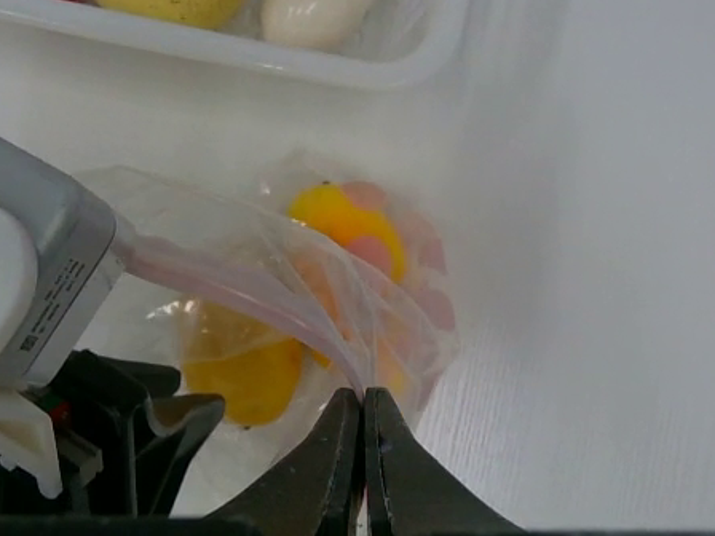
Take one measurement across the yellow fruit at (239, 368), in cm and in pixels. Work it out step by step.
Real size: about 7.1 cm
Edges: (180, 339), (292, 394)
Size in the image = sqrt((292 - 180)^2 + (394 - 339)^2) = 125 px
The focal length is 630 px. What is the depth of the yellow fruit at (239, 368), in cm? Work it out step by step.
Depth = focal length * real size / size in the image = 630 * 7.1 / 125 = 35.8 cm
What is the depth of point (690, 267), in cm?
38.9
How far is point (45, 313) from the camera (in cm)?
12.6
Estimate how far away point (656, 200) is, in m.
0.39
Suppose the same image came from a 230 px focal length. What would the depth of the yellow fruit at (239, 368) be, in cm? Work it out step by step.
Depth = focal length * real size / size in the image = 230 * 7.1 / 125 = 13.1 cm
